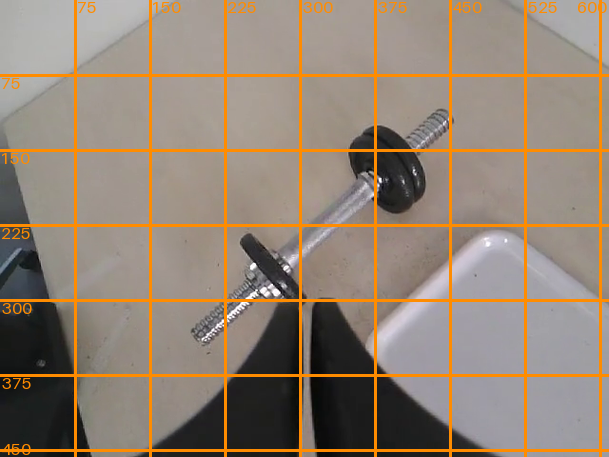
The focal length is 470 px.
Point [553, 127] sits 53.0 centimetres from the camera.
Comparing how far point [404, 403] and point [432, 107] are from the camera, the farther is point [432, 107].
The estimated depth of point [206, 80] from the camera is 71.9 centimetres.
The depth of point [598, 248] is 45.9 centimetres.
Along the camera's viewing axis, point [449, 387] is 43.7 centimetres out.
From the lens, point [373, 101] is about 61.4 centimetres away.
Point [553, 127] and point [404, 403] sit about 54.3 centimetres from each other.
